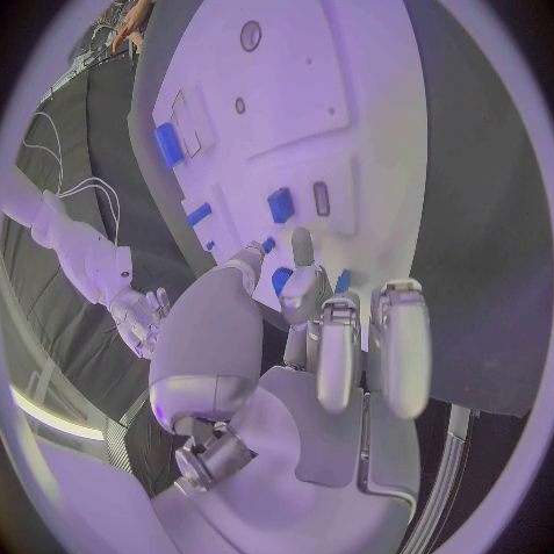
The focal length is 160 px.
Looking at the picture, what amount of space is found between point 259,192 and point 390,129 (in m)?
0.130

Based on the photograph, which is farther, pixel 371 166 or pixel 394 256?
pixel 394 256

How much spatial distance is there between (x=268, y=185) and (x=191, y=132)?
0.394ft

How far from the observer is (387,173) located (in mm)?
82

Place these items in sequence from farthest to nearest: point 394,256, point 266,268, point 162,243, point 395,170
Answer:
point 162,243
point 266,268
point 394,256
point 395,170

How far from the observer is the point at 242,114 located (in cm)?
11.3

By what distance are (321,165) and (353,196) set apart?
0.031 metres

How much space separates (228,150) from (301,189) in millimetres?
99

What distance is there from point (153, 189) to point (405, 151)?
0.695m

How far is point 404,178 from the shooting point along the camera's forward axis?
0.249 ft

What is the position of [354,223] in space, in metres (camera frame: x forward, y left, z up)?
(0.115, -0.063, 0.035)

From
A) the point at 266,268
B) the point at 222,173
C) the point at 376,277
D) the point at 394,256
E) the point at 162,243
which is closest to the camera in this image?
the point at 394,256

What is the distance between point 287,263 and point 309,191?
0.100 metres

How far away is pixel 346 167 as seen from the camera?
0.307 feet

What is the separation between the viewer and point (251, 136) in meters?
0.122

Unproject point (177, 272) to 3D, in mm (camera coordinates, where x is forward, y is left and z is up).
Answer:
(1111, 800, 33)

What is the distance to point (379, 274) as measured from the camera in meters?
0.129

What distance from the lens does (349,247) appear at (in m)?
0.136

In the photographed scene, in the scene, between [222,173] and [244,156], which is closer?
[244,156]

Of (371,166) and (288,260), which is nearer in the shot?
(371,166)

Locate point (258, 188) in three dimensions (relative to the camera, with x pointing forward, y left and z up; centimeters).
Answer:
(15.9, 2.0, 7.7)

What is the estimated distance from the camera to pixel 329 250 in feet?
0.503

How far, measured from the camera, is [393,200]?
0.291 feet
